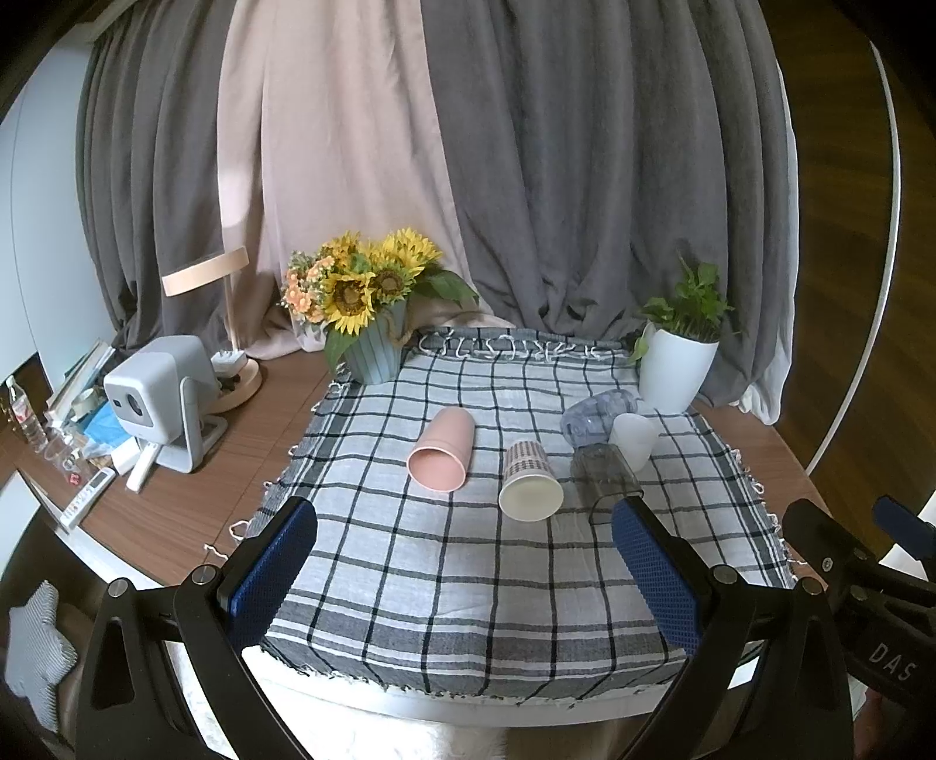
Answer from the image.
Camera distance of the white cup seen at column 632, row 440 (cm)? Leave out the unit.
44.2
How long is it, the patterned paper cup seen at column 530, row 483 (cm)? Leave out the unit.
9.6
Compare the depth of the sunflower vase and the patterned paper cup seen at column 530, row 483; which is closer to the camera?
patterned paper cup
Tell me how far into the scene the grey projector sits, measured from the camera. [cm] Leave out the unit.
36.5
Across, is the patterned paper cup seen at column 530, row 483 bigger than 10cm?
Nope.
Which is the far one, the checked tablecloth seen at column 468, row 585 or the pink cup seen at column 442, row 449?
pink cup
